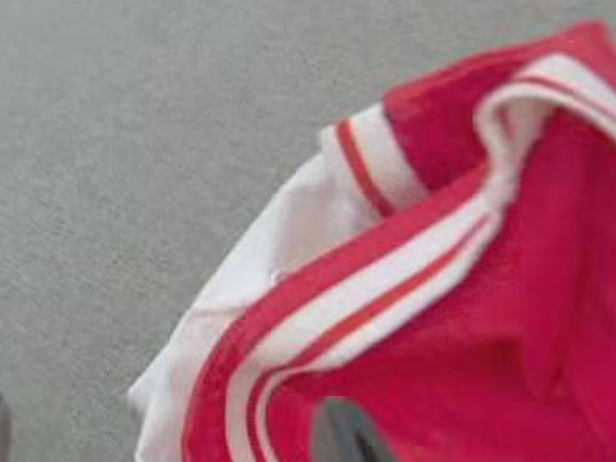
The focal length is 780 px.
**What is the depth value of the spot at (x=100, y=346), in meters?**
0.280 m.

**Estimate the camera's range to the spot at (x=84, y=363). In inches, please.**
10.9 in.

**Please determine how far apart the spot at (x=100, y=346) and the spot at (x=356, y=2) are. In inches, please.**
8.2 in.

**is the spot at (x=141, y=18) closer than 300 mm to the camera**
No.

